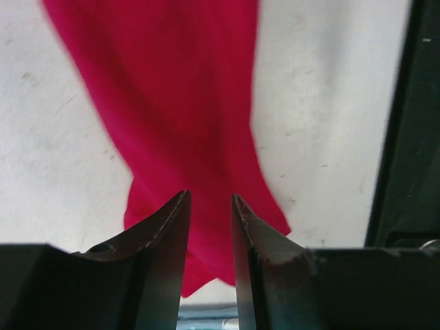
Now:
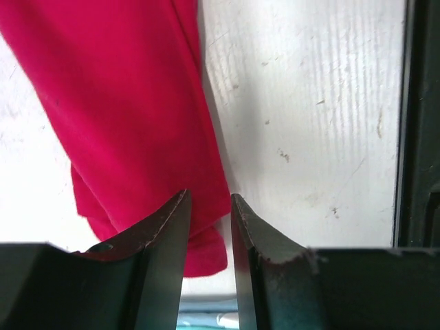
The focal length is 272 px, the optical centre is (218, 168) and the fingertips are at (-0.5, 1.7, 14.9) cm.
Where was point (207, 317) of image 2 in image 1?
[213, 322]
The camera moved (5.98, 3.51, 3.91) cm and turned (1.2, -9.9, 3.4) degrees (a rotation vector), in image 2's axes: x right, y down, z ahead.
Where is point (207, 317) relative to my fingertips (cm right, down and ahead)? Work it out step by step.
Match in image 1: (213, 322)
Lens distortion: small
Without the rotation = (213, 322) rotated by (-1.2, 9.9, -3.4) degrees = (270, 331)
Disparity in x = 270 - 207 = 63 px
Pixels from centre = 270 - 218 = 52 px
Depth = (focal length · move right - pixels from centre · move ahead) / disparity = (272 · 5.98 - 52 · 3.91) / 63 = (1626.56 - 203.32) / 63 = 1423.24 / 63 = 22.6 cm
Right of the camera ≈ -1.0 cm
Down from the camera ≈ 12.5 cm
Offset = (right, down, depth) - fingertips = (-1.0, 12.5, 22.6) - (-0.5, 1.7, 14.9) = (-0.5, 10.8, 7.7) cm
If I closed now, would that point be between the fingertips? no
